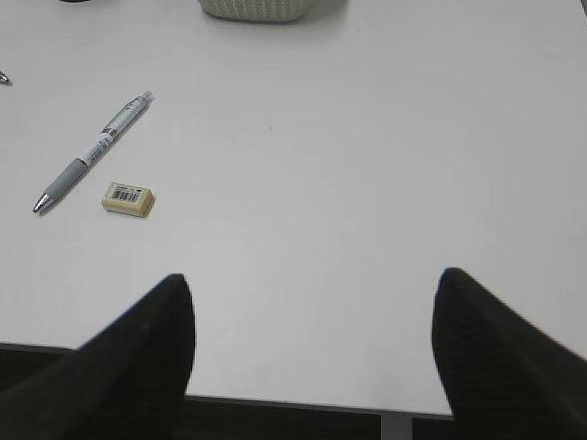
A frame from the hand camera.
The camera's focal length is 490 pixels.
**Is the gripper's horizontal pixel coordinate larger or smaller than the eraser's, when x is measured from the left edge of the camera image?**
Larger

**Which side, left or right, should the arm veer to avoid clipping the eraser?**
Right

